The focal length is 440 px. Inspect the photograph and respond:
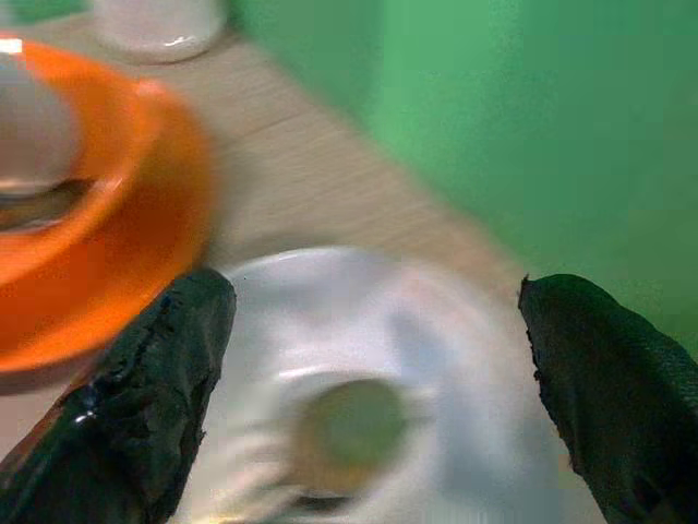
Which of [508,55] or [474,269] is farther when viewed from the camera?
[474,269]

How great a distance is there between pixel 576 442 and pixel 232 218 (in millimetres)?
217

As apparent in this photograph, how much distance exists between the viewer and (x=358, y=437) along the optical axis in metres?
0.183

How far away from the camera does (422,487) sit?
0.552 feet

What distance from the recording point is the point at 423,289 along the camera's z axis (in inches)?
7.02

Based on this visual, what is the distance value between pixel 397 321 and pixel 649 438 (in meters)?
0.121

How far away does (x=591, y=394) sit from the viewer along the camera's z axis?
0.246 ft

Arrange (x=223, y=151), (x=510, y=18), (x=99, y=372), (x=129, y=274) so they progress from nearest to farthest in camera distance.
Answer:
(x=99, y=372)
(x=510, y=18)
(x=129, y=274)
(x=223, y=151)

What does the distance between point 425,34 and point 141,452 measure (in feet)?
0.628

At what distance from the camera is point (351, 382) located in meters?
0.192

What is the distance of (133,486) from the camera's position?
6.4cm

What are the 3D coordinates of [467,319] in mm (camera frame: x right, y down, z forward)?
(46, 24, 173)

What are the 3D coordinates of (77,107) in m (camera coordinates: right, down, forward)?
(-0.148, -0.082, 0.240)

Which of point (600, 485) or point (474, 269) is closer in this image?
point (600, 485)

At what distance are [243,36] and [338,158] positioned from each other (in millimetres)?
153

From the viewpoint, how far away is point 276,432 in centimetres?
18.2

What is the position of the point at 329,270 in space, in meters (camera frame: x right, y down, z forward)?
(-0.008, 0.005, 0.178)

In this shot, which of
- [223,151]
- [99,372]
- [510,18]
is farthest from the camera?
[223,151]

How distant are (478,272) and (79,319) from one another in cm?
19.6

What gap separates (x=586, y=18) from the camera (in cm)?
13.7

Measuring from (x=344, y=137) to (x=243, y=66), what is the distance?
115mm

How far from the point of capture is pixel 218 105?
1.047 feet

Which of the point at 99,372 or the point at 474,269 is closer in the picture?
the point at 99,372
